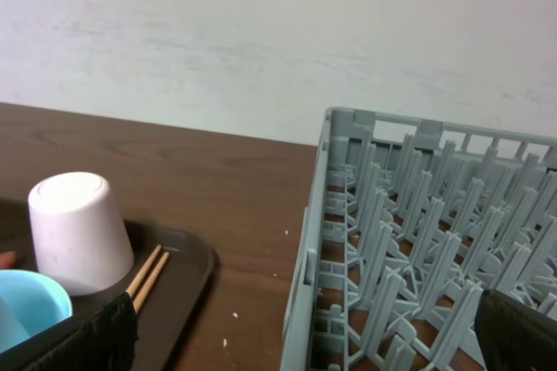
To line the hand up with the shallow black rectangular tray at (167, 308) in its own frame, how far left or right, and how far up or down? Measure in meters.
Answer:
0.109 meters left, then 0.136 meters down.
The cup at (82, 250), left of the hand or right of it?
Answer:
Left.
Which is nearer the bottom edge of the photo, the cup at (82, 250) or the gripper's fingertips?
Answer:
The gripper's fingertips.
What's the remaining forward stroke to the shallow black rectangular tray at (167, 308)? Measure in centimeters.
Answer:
15.1 centimeters.
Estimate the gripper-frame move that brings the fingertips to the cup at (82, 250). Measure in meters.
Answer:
0.169 meters left, then 0.083 meters down, then 0.157 meters forward.
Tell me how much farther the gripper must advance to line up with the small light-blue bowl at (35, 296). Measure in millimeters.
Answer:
117 millimeters.
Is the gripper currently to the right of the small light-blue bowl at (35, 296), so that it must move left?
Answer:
Yes.
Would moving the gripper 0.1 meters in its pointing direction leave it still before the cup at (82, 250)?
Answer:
Yes.
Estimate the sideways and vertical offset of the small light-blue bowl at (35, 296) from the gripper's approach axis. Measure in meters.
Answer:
0.183 meters left, then 0.095 meters down.
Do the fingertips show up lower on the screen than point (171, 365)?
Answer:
No.
